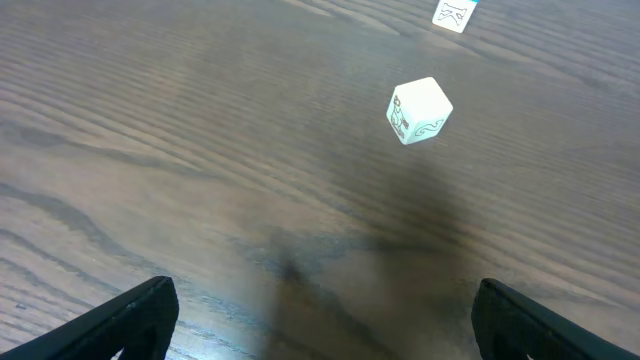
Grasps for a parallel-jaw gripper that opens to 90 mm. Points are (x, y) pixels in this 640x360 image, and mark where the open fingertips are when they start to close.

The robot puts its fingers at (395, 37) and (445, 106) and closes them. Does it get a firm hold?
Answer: No

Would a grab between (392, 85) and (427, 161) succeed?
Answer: Yes

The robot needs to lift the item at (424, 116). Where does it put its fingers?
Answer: [[384, 82], [437, 164]]

